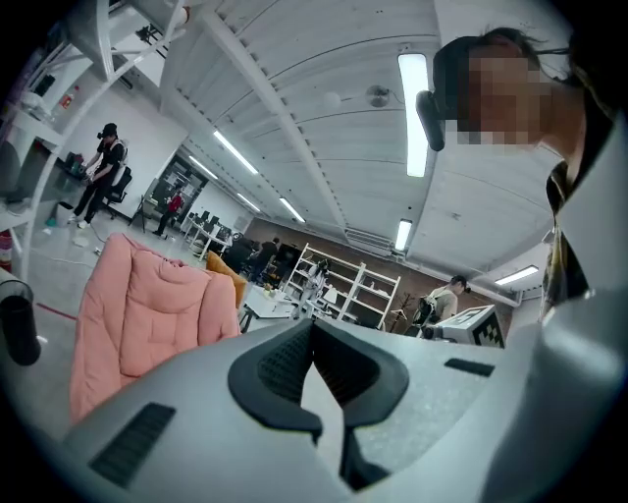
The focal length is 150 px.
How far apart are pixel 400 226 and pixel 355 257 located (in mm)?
2138

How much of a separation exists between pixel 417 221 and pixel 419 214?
198mm

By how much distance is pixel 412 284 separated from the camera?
11.554 feet

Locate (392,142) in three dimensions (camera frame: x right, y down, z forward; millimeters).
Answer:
(991, -1305, 1458)

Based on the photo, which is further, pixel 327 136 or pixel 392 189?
pixel 392 189

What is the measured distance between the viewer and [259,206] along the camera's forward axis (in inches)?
194.26

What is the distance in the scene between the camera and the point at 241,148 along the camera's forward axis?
285.0 centimetres

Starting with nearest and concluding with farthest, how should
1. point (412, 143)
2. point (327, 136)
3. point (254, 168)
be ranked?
point (412, 143), point (327, 136), point (254, 168)

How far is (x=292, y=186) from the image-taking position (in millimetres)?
3614

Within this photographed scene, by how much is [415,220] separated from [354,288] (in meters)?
2.206

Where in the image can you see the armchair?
(147,315)

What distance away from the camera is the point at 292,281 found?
4594 millimetres

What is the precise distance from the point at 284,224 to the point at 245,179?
78.00 inches

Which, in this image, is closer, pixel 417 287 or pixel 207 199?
pixel 417 287

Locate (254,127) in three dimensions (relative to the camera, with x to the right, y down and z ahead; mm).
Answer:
(-924, -1963, 1899)

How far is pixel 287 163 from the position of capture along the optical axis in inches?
110.95

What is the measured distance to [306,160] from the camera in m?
2.304

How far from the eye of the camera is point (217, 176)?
4.165 m
